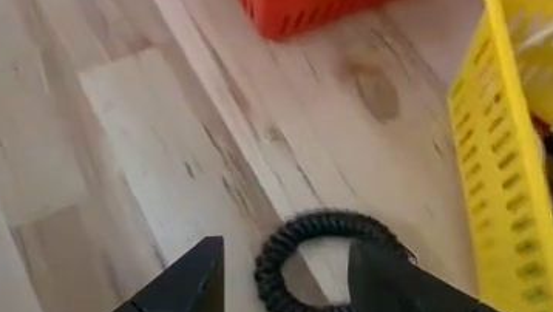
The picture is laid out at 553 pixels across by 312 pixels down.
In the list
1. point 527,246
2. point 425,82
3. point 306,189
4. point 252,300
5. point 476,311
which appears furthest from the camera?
point 425,82

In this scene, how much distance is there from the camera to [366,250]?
0.099 m

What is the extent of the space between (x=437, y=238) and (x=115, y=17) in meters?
0.160

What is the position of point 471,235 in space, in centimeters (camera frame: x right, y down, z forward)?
(7.3, 3.0, 19.0)

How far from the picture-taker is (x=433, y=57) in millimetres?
229

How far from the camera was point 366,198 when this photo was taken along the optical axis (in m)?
0.195

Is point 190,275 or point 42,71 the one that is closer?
point 190,275

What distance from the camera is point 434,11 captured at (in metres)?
0.241

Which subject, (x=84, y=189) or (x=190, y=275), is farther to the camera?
(x=84, y=189)

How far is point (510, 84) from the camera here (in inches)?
6.08

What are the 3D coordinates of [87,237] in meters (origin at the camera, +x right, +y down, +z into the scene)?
(-0.067, 0.029, 0.172)

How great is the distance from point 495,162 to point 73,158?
0.486ft

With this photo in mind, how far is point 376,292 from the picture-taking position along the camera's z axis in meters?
0.091

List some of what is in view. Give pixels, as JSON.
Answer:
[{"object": "black coiled ring", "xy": [277, 291]}]

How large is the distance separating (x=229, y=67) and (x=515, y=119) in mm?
111

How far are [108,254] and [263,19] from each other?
0.107 m

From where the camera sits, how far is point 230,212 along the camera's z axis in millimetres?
184

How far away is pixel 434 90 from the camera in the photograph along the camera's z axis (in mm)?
222
